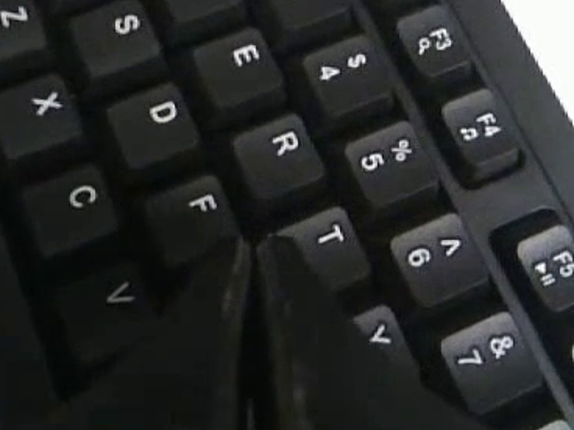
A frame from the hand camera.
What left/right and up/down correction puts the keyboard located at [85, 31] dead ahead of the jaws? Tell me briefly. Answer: 3.1cm to the left and 3.8cm up should do it.
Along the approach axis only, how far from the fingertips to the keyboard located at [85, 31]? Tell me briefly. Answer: 4.1cm or so.
